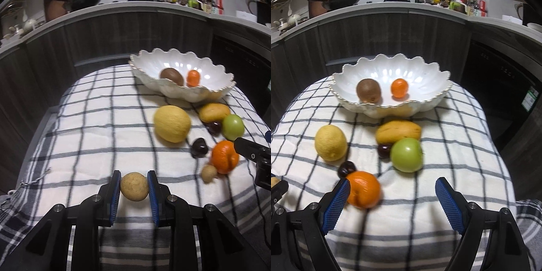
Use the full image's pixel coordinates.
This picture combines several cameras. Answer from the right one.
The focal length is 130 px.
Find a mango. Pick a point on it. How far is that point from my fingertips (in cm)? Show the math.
Where the fingertips would meet: pixel (393, 179), depth ≈ 12.9 cm
Mango: pixel (398, 130), depth ≈ 20.3 cm
Ahead = object depth - fingertip depth = 20.3 - 12.9 = 7.4 cm
Right of the fingertips ≈ 0.9 cm
Down from the fingertips ≈ -5.8 cm
Total distance = √(ahead² + right² + down²) = √(7.4² + 0.9² + (-5.8)²) = 9.4 cm
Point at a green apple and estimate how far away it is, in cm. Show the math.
Pixel: (407, 154)
Edges: (406, 137), (406, 172)
Size in the image = 172 - 137 = 35 px
Actual size ≈ 4.8 cm
Distance from the camera = focal length · actual size / size in the image = 130 · 4.8 / 35 = 17.8 cm
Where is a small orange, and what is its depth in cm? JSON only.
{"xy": [399, 88], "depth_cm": 26.7}
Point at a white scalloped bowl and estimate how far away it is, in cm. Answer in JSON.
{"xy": [340, 82], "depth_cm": 28.0}
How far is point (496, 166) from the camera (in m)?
0.191
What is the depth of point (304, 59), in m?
0.674
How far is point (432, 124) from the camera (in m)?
0.254
